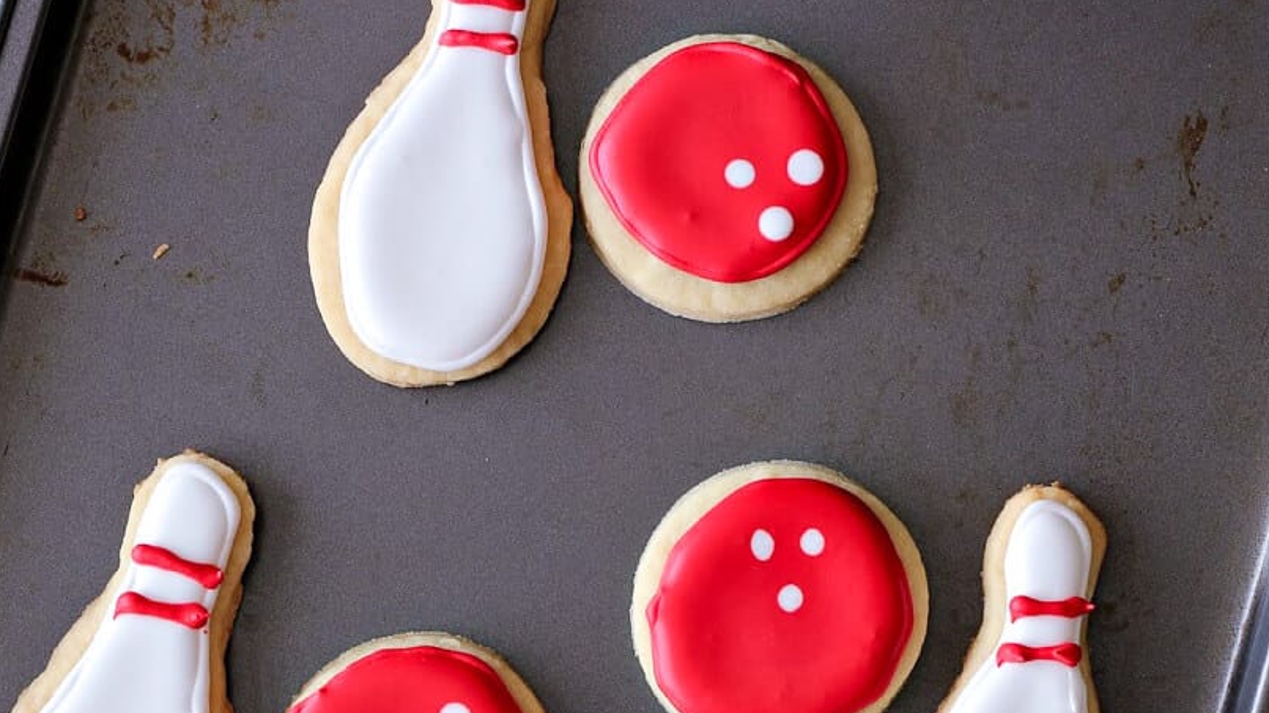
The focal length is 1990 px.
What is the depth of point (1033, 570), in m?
0.415
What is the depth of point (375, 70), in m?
0.434
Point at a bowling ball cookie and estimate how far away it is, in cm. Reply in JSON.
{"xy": [776, 609], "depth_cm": 41.3}
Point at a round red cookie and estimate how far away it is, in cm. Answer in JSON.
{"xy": [726, 178], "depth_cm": 42.1}
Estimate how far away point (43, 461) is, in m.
0.427
